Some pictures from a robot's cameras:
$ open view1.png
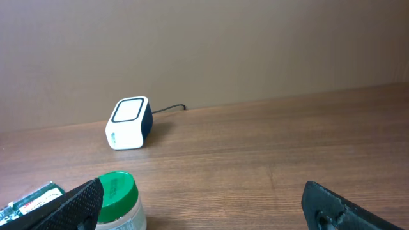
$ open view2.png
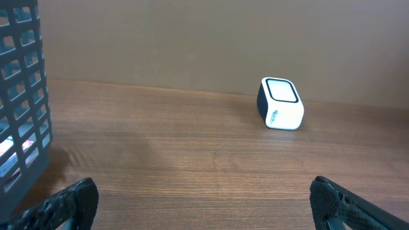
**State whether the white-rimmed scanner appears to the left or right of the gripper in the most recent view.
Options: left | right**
right

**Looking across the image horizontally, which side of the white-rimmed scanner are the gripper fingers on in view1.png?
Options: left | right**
right

